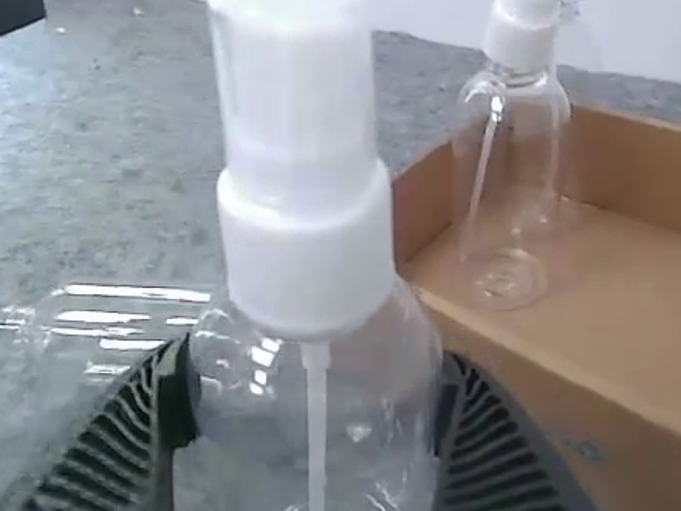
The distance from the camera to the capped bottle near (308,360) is 11.3cm.
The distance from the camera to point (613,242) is 32.4cm.
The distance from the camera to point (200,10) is 63.1cm.
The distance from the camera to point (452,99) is 45.5cm.
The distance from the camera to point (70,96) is 50.8cm.
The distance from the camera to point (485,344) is 21.2cm.
